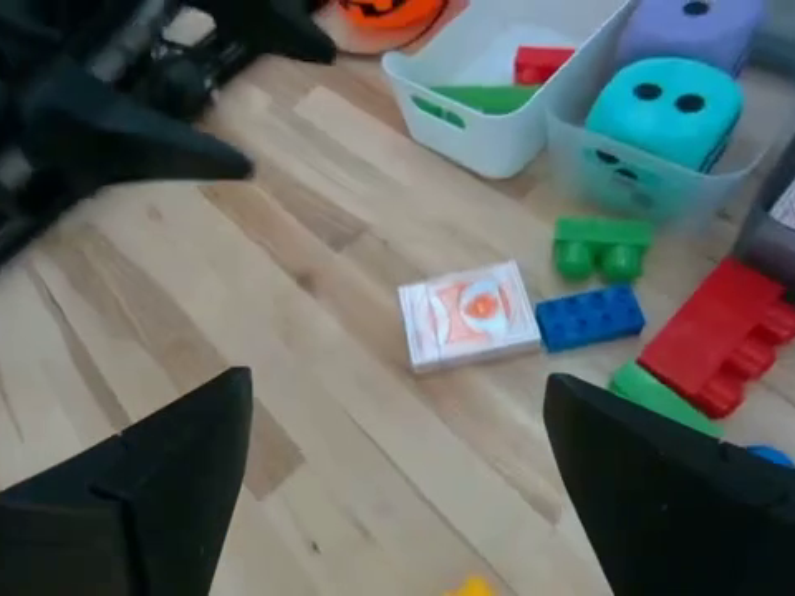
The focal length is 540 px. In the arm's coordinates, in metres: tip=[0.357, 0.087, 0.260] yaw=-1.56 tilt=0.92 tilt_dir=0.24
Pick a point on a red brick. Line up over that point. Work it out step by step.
Red brick: at (716, 336)
Going straight down, the gripper lands at: (489, 540)
Gap right in the image ≈ 0.152 m
Gap up in the image ≈ 0.107 m
Image right, in the arm's axes = (cos(yaw), sin(yaw)) = (cos(-1.56), sin(-1.56)) = (0.011, -1.000)
Image up, in the arm's axes = (-sin(yaw), cos(yaw)) = (1.000, 0.011)
Move = gap right × image right + gap up × image up = 0.152 × (0.011, -1.000) + 0.107 × (1.000, 0.011) = (0.109, -0.151) m
Target = tip + move = (0.357, 0.087) + (0.109, -0.151) = (0.466, -0.064) m
Length of the move = √(0.109² + (-0.151)²) = 0.186 m
Lined up before the move (within 0.02 m)? 0.186 ≥ 0.02, so no
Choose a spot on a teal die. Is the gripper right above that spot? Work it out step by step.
Teal die: at (669, 108)
Going straight down, the gripper lands at: (489, 540)
Gap right in the image ≈ 0.153 m
Gap up in the image ≈ 0.247 m
Image right, in the arm's axes = (cos(yaw), sin(yaw)) = (cos(-1.56), sin(-1.56)) = (0.011, -1.000)
Image up, in the arm's axes = (-sin(yaw), cos(yaw)) = (1.000, 0.011)
Move = gap right × image right + gap up × image up = 0.153 × (0.011, -1.000) + 0.247 × (1.000, 0.011) = (0.249, -0.150) m
Target = tip + move = (0.357, 0.087) + (0.249, -0.150) = (0.606, -0.063) m
Length of the move = √(0.249² + (-0.150)²) = 0.291 m
Lined up (within 0.02 m)? 0.291 ≥ 0.02, so no
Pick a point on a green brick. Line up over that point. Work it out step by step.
Green brick: at (600, 249)
Going straight down, the gripper lands at: (489, 540)
Gap right in the image ≈ 0.103 m
Gap up in the image ≈ 0.187 m
Image right, in the arm's axes = (cos(yaw), sin(yaw)) = (cos(-1.56), sin(-1.56)) = (0.011, -1.000)
Image up, in the arm's axes = (-sin(yaw), cos(yaw)) = (1.000, 0.011)
Move = gap right × image right + gap up × image up = 0.103 × (0.011, -1.000) + 0.187 × (1.000, 0.011) = (0.188, -0.101) m
Target = tip + move = (0.357, 0.087) + (0.188, -0.101) = (0.545, -0.014) m
Length of the move = √(0.188² + (-0.101)²) = 0.213 m
Lined up before the move (within 0.02 m)? 0.213 ≥ 0.02, so no
